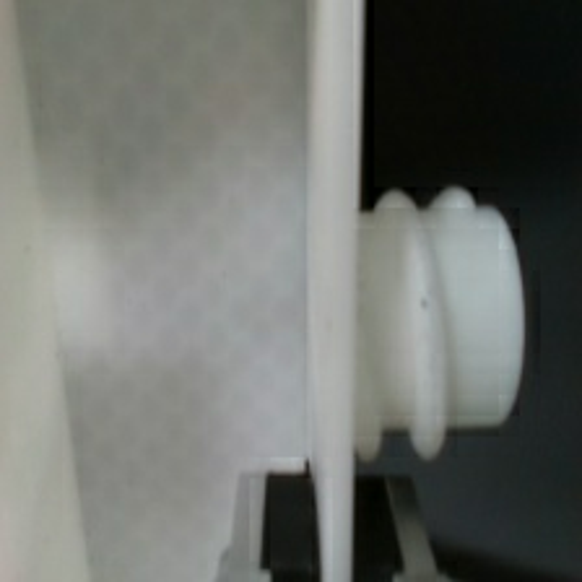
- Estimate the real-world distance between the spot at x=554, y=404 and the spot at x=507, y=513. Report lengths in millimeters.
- I get 23 millimeters.
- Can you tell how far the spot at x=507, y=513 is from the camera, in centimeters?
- The spot at x=507, y=513 sits about 12.3 centimeters away.
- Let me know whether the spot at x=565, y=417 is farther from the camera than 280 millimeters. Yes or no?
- No
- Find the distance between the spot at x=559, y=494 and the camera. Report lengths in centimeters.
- About 12.2 centimeters from the camera.
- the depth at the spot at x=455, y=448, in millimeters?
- I'd estimate 119 millimeters.
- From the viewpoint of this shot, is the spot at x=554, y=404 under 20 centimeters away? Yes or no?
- Yes
